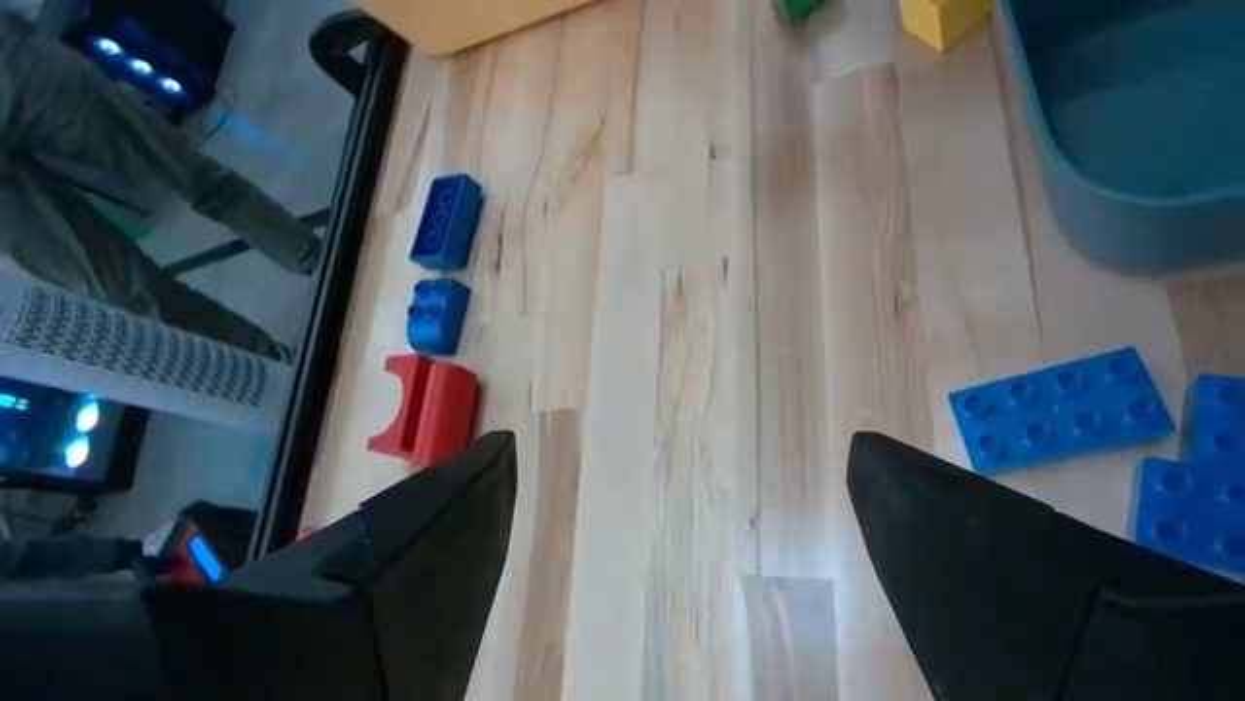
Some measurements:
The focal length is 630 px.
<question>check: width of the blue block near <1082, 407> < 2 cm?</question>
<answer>nope</answer>
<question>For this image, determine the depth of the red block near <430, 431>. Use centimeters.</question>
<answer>Somewhere near 36.7 cm.</answer>
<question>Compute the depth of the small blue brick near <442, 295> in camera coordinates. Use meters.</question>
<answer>Maybe 0.413 m.</answer>
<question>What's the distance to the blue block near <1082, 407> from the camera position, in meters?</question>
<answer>Somewhere near 0.227 m.</answer>
